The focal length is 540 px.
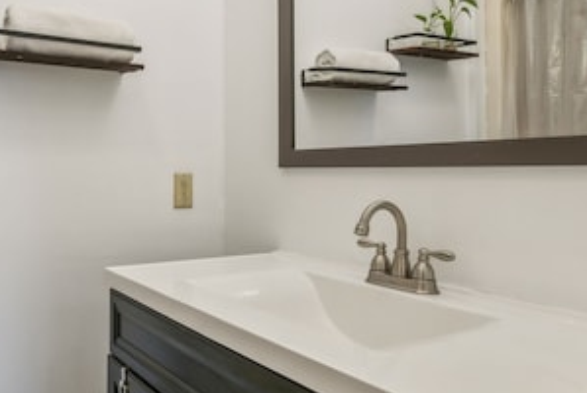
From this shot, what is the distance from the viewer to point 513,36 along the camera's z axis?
113cm

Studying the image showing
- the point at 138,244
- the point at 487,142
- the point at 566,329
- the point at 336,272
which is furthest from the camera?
the point at 138,244

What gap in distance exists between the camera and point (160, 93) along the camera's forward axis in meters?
1.71

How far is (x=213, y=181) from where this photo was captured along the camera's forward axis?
6.13ft

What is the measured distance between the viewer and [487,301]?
1.15m

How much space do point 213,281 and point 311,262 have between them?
1.12 ft

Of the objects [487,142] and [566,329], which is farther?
[487,142]

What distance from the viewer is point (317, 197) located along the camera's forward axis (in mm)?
1548

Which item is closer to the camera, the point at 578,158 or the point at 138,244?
the point at 578,158

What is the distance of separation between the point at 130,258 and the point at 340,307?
73cm

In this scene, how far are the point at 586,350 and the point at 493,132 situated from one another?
0.44 metres

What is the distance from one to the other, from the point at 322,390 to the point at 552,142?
63 centimetres

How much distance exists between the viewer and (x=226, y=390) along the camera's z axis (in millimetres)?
907

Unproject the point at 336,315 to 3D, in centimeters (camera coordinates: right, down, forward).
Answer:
(8, 26, 126)

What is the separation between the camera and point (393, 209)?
1239 millimetres

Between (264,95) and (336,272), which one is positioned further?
(264,95)

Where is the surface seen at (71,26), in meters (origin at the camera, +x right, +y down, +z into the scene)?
(-0.58, -0.45, 1.34)

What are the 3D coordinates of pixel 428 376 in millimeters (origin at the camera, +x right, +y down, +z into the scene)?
(151, 215, 715)

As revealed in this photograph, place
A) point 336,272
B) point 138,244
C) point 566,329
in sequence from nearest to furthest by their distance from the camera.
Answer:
point 566,329 → point 336,272 → point 138,244

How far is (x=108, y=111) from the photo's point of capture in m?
1.59

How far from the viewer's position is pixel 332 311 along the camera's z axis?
4.18 ft

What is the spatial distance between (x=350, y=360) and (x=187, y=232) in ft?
3.78

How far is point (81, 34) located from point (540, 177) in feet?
3.58
